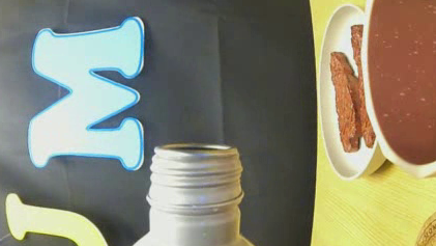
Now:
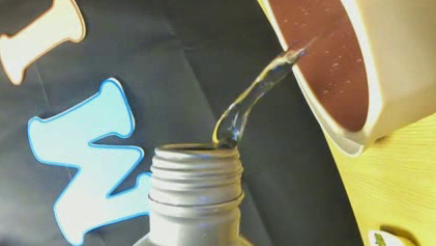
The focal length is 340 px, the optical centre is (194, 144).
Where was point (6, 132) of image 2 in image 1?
[14, 34]
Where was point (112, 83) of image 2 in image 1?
[135, 22]
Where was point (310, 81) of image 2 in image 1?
[377, 103]
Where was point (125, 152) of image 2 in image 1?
[122, 91]
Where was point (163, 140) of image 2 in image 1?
[162, 94]
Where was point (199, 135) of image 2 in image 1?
[201, 104]
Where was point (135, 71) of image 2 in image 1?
[162, 18]
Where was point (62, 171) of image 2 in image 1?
[53, 89]
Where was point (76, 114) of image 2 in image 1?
[88, 39]
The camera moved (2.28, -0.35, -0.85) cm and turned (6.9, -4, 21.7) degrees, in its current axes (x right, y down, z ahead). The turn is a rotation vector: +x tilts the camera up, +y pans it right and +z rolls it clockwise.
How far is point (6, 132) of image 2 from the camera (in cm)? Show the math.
Same point in image 1: (14, 34)
Lens distortion: too large to triangulate
Depth by eye ≈ 80.8 cm
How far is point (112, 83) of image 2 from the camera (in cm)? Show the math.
Same point in image 1: (135, 22)
Lens distortion: too large to triangulate
Depth by eye ≈ 71.7 cm
